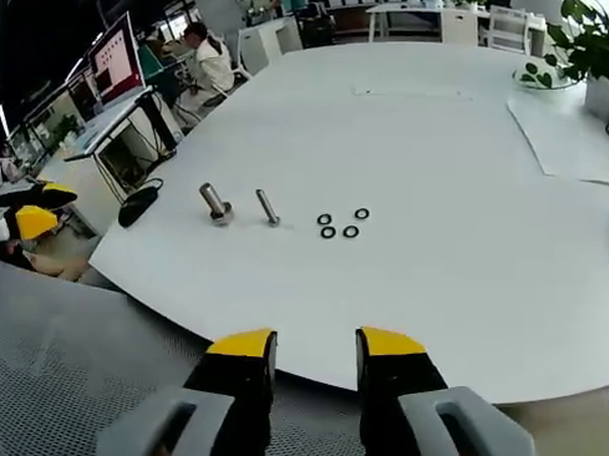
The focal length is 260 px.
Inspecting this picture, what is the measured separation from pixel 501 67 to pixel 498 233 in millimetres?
741

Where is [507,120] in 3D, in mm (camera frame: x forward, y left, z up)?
(383, -421, 215)

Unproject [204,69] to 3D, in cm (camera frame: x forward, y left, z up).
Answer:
(192.8, 91.0, 143.4)

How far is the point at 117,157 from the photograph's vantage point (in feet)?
6.466

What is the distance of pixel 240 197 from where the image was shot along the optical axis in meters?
0.422

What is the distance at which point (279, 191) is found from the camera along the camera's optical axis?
1.330ft

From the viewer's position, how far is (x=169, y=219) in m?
0.438

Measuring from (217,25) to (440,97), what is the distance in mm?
6438

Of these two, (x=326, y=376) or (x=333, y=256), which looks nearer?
(x=326, y=376)

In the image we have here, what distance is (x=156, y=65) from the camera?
4.664ft

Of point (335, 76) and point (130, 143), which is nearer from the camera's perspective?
point (335, 76)

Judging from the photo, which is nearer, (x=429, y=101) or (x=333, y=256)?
(x=333, y=256)

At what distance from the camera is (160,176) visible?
56.4 centimetres

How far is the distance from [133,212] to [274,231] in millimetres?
342

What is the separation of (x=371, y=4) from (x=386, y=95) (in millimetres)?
5874

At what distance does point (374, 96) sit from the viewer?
0.546 meters

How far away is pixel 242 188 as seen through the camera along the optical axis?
0.436 metres
